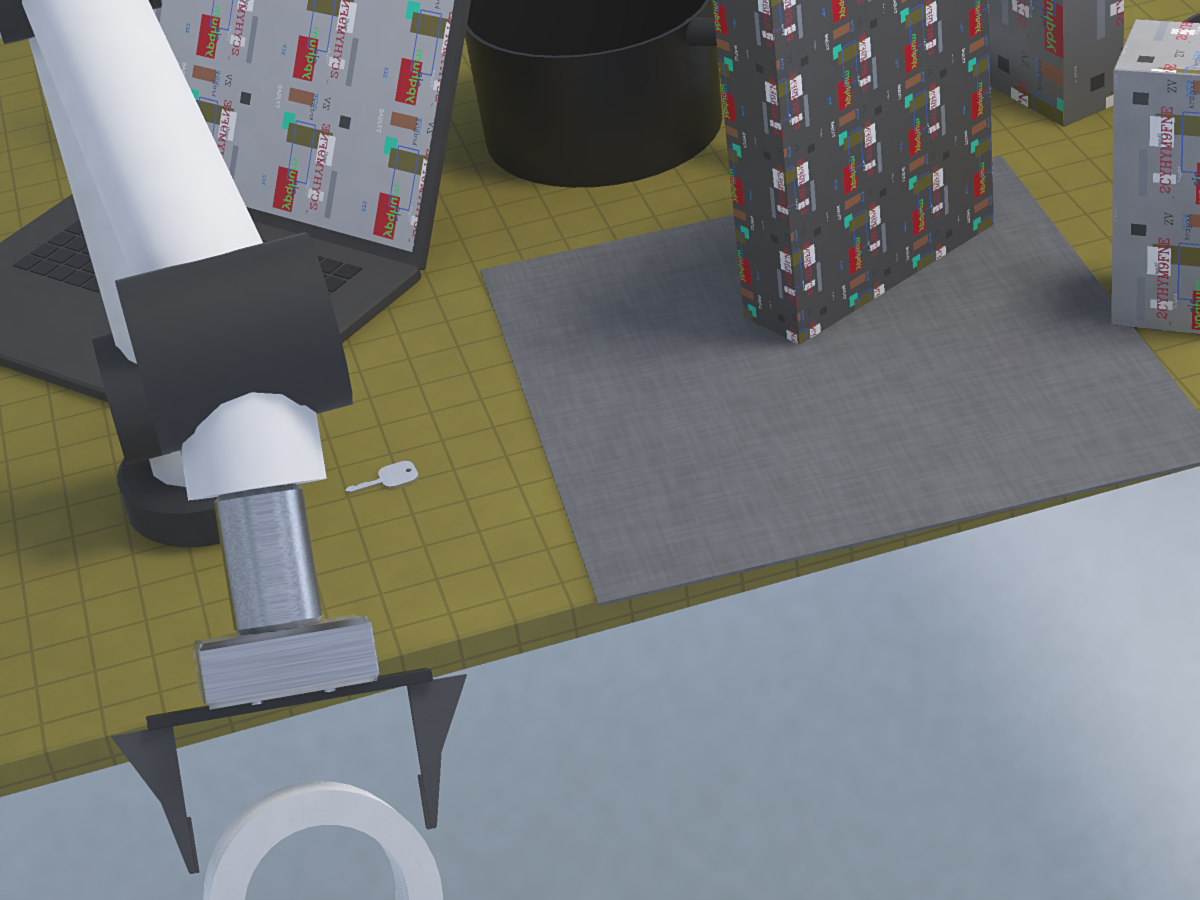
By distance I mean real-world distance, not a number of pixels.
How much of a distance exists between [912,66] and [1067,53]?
255 mm

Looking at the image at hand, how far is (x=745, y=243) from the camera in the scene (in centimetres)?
164.5

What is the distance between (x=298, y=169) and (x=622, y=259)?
26.7 cm

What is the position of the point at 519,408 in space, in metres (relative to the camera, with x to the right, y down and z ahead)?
(-0.055, -0.028, 1.636)

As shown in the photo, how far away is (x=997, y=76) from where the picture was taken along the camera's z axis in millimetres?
1909

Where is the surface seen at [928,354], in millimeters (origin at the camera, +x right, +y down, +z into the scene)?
(224, -65, 1626)

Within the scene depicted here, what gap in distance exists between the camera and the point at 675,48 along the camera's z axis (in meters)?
1.823

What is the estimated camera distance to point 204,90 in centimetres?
188.3

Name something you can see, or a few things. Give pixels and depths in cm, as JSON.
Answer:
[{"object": "pot", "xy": [594, 94], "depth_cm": 181.8}]

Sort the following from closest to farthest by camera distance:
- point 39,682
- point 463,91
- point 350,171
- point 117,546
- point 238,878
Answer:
point 238,878
point 39,682
point 117,546
point 350,171
point 463,91

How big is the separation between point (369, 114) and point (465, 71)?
0.278 m

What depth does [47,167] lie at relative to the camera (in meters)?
2.004

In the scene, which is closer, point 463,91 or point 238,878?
point 238,878

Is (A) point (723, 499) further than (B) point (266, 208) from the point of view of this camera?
No

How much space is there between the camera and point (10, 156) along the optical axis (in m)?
2.029

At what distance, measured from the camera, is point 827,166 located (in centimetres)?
159.8

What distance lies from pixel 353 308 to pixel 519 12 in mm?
359

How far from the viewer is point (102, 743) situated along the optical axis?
141.8 centimetres
